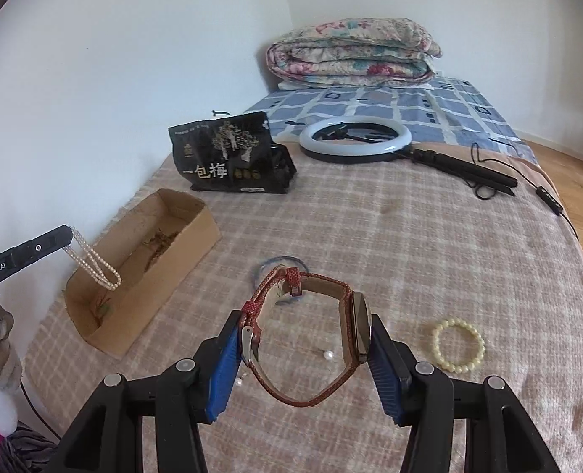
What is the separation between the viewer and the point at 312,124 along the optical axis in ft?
1.974

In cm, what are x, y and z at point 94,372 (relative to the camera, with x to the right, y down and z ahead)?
(-29.1, 19.1, 25.6)

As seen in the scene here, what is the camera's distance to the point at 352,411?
0.189 m

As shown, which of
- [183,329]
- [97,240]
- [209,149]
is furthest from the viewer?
[97,240]

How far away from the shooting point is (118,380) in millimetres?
62

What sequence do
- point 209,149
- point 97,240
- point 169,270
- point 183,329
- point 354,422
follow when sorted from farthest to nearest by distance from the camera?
1. point 97,240
2. point 209,149
3. point 169,270
4. point 183,329
5. point 354,422

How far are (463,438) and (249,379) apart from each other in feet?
0.719

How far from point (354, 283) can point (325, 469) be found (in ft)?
0.666

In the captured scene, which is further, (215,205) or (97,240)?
(97,240)

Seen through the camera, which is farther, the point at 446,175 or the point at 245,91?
the point at 245,91

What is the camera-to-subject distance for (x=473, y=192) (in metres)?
0.354

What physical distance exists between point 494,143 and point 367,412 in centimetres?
67.9

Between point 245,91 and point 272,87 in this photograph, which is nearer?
point 245,91

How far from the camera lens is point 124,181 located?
556 millimetres

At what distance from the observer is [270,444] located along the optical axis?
17.9 centimetres

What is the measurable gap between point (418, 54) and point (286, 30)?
0.793m

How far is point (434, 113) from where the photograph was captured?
66.1cm

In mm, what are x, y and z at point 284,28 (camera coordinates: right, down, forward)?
(-52, -1182, 1113)

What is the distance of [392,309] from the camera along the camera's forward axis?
25.0 centimetres

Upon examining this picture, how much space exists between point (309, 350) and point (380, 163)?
0.361 m

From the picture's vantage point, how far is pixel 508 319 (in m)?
0.200

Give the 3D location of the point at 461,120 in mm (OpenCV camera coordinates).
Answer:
(511, -363, 606)

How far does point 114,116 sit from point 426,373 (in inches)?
28.60
